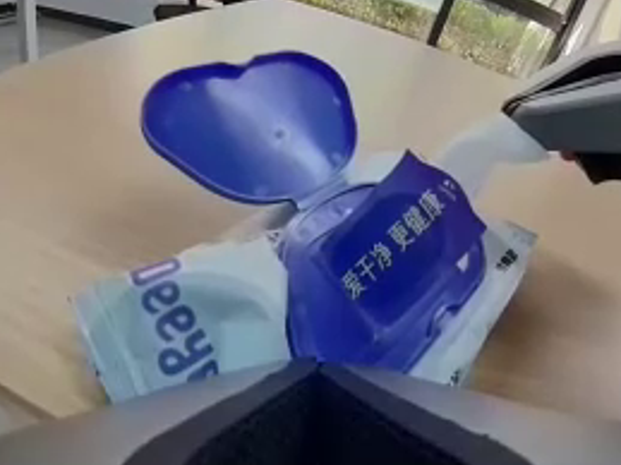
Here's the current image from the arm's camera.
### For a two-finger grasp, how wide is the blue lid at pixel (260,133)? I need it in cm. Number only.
9.8

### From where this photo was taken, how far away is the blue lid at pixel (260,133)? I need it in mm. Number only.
159

